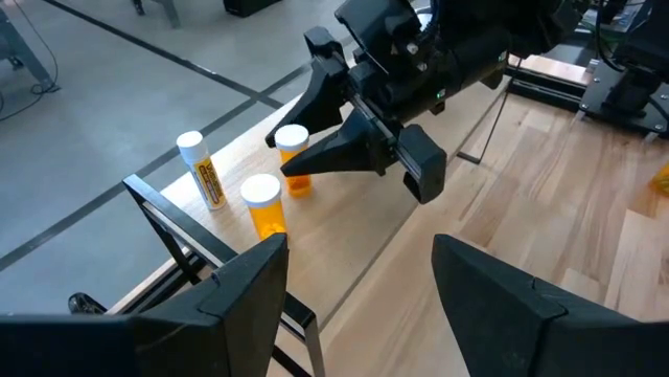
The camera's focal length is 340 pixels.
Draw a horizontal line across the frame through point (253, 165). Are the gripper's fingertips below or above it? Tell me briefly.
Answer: In the frame, the gripper's fingertips are below point (253, 165).
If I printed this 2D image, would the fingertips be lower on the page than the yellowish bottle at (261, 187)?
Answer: Yes.
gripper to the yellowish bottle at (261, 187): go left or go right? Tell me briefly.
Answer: Hmm, left.
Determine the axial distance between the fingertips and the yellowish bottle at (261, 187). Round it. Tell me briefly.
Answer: About 5 inches along the axis.
